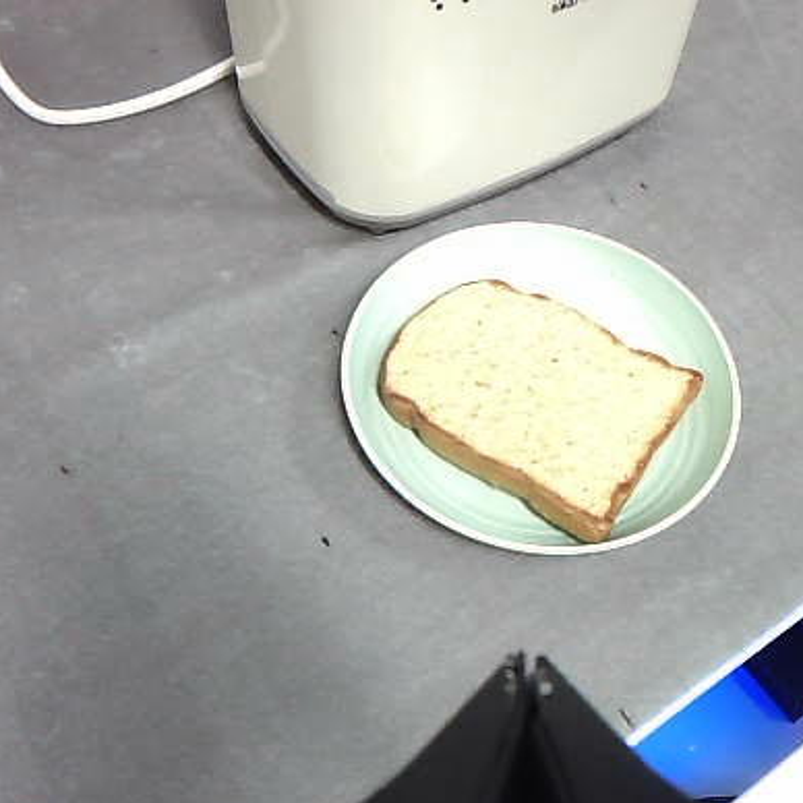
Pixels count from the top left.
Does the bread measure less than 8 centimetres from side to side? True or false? False
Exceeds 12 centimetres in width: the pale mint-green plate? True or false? True
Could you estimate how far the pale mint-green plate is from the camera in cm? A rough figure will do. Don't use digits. Fifty-two centimetres
